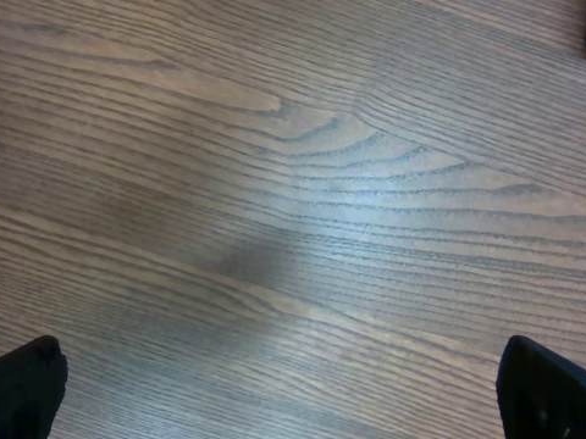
Looking through the camera, the point at (520, 378) is about 90 mm away.
A string stretched from the point at (154, 85) to the point at (385, 374) would measure 247 mm.
The camera's distance to the point at (403, 48) comes out to 268 mm.
The point at (536, 412) has a depth from the camera of 85 mm.
The point at (194, 383) appears at a camera distance of 261 mm.
